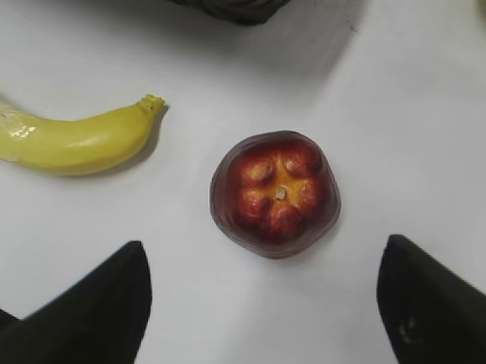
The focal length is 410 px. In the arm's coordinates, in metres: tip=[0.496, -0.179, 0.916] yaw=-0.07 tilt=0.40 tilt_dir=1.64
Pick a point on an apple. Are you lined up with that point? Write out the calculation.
Apple: at (275, 195)
Spot straight below the gripper: (272, 239)
Error right in the picture ≈ 0.002 m
Error up in the picture ≈ 0.020 m
Picture right, in the arm's axes = (cos(yaw), sin(yaw)) = (cos(-0.07), sin(-0.07)) = (0.998, -0.070)
Picture up, in the arm's axes = (-sin(yaw), cos(yaw)) = (0.070, 0.998)
Move = error right × picture right + error up × picture up = 0.002 × (0.998, -0.070) + 0.020 × (0.070, 0.998) = (0.003, 0.020) m
New position = tip + move = (0.496, -0.179) + (0.003, 0.020) = (0.499, -0.159) m
Distance to move = √(0.003² + 0.020²) = 0.02022 m
Lined up (within 0.02 m)? 0.02022 ≥ 0.02, so no
